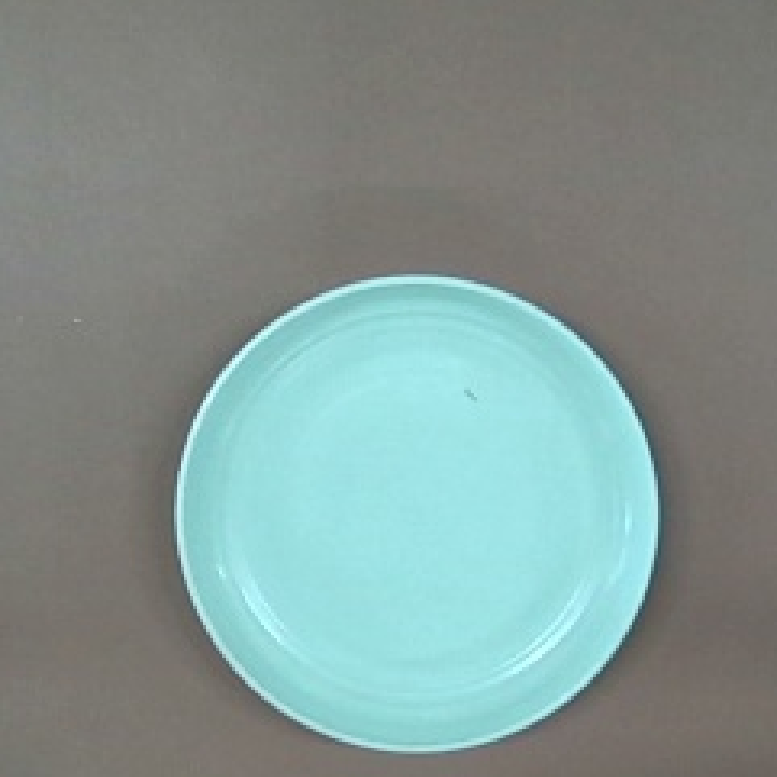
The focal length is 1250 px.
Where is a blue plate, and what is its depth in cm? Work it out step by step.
Location: (420, 501)
Edges: (178, 514), (656, 514)
Size in pixels = 656 − 178 = 478 px
Physical size ≈ 19.7 cm
Depth = focal length × physical size ÷ size in pixels = 1250 × 19.7 ÷ 478 = 51.5 cm
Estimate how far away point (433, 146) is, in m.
0.51
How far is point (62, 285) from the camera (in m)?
0.52
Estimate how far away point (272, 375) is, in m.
0.51
